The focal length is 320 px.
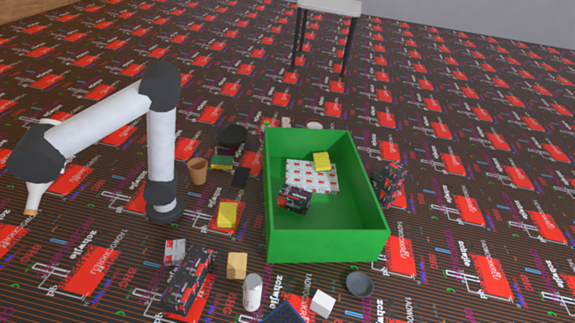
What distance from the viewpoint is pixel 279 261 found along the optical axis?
43.39 inches

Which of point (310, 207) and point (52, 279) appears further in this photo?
point (310, 207)

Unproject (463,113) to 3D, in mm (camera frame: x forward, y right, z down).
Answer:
(2161, 1196, -330)

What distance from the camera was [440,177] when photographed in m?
1.59

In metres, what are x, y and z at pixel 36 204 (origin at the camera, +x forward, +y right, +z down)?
(0.977, -0.772, 0.132)

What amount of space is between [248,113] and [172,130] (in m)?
0.89

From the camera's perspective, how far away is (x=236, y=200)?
51.59 inches

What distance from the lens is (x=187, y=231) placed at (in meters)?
1.17

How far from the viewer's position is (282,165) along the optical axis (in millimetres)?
1513

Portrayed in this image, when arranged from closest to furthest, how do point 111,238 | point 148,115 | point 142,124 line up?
point 148,115
point 111,238
point 142,124

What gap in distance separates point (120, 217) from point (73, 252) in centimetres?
18.2

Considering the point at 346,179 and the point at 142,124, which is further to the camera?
the point at 142,124

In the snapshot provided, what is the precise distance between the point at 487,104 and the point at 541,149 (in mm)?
535

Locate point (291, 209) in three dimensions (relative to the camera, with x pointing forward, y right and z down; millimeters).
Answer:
(1292, 14, 198)

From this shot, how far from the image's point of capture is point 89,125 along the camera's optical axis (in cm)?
81.3

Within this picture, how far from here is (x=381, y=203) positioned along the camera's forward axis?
1.34m

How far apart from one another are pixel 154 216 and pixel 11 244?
1.462ft

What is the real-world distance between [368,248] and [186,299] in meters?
0.61

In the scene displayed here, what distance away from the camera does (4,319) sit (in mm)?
876

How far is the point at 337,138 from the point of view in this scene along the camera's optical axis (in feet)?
4.99

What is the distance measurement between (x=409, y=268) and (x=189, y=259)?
0.77 meters

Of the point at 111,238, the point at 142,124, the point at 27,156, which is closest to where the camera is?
the point at 27,156
